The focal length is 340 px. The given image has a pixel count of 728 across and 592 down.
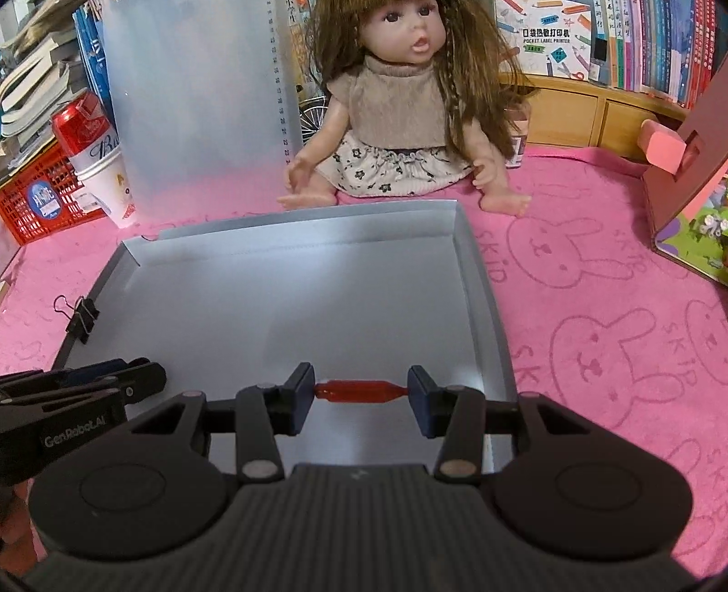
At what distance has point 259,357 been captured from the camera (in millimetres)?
200

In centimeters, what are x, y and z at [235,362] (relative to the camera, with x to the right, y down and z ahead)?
(-8.0, 4.2, 19.9)

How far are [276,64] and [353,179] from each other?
0.445 feet

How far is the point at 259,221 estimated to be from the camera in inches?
9.80

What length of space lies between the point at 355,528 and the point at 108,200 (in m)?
0.430

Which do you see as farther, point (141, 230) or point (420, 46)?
point (141, 230)

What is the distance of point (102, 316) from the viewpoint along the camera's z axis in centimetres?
22.9

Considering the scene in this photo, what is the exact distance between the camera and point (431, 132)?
26.3cm

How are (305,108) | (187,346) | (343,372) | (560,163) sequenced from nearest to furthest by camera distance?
(343,372) < (187,346) < (305,108) < (560,163)

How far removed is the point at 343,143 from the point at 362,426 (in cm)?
25.1

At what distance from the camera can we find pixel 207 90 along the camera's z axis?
26.4cm

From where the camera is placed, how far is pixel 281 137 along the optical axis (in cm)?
28.4

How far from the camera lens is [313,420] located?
172 mm

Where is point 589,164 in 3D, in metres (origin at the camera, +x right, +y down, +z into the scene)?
(0.264, -0.152, 0.310)

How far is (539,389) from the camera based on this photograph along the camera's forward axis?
16.9 centimetres

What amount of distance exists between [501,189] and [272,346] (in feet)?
0.700

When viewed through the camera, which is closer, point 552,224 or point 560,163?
point 552,224

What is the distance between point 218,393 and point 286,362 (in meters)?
0.047

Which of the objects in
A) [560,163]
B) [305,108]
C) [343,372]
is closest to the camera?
[343,372]

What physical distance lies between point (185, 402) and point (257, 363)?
0.121 m

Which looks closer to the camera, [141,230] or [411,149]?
[411,149]

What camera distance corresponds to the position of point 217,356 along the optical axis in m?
0.204

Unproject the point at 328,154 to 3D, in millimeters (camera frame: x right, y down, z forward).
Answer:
(-32, -130, 293)
